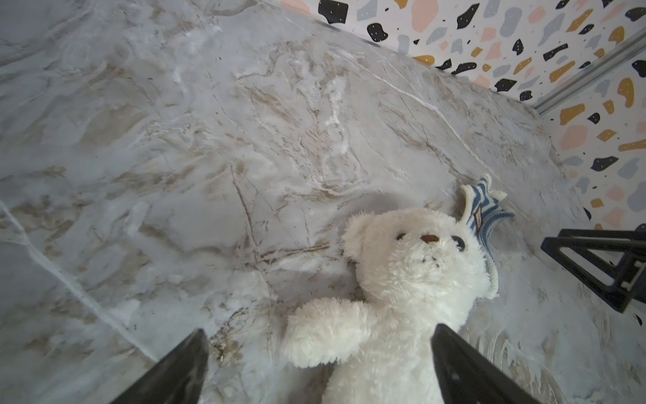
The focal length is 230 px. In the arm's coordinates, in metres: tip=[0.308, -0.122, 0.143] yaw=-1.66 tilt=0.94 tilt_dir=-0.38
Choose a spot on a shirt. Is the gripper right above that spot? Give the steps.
Shirt: pixel (481, 216)
Where the gripper would land: (263, 332)
Offset right in the picture ≈ 0.326 m
Offset up in the picture ≈ 0.149 m
Picture right, in the arm's axes = (cos(yaw), sin(yaw)) = (cos(-1.66), sin(-1.66)) = (-0.089, -0.996)
Picture up, in the arm's axes = (-sin(yaw), cos(yaw)) = (0.996, -0.089)
Move = offset right * picture right + offset up * picture up = 0.326 * (-0.089, -0.996) + 0.149 * (0.996, -0.089) = (0.119, -0.338) m
Goal = tip + move = (0.308, -0.122) + (0.119, -0.338) = (0.427, -0.460) m
Distance to move = sqrt(0.119^2 + (-0.338)^2) = 0.358 m
Lined up (within 0.02 m)? 0.358 >= 0.02, so no
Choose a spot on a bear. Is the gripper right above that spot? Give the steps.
Bear: pixel (402, 280)
Where the gripper would land: (263, 332)
Offset right in the picture ≈ 0.097 m
Offset up in the picture ≈ 0.037 m
Picture right, in the arm's axes = (cos(yaw), sin(yaw)) = (cos(-1.66), sin(-1.66)) = (-0.089, -0.996)
Picture up, in the arm's axes = (-sin(yaw), cos(yaw)) = (0.996, -0.089)
Move = offset right * picture right + offset up * picture up = 0.097 * (-0.089, -0.996) + 0.037 * (0.996, -0.089) = (0.028, -0.100) m
Goal = tip + move = (0.308, -0.122) + (0.028, -0.100) = (0.336, -0.222) m
Distance to move = sqrt(0.028^2 + (-0.100)^2) = 0.104 m
Lined up (within 0.02 m)? 0.104 >= 0.02, so no
